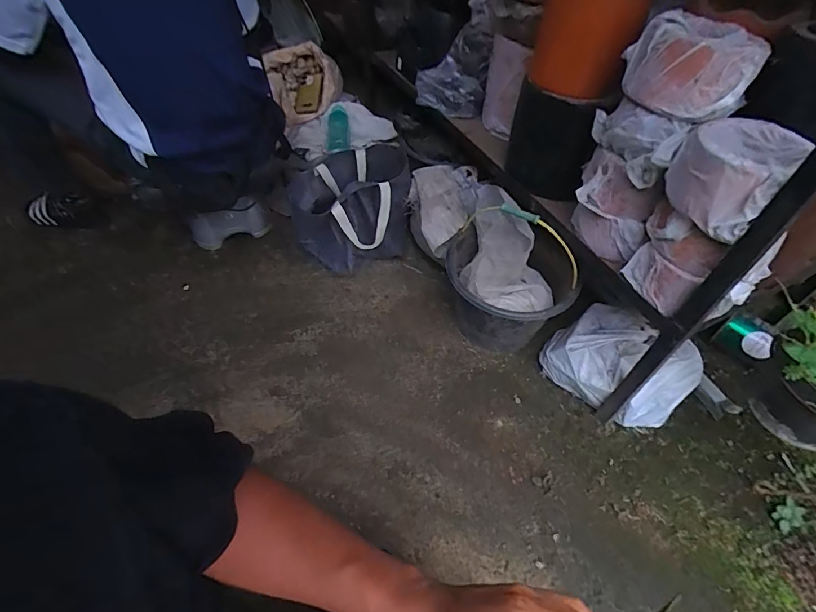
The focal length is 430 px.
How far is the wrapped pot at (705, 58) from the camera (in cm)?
58.2
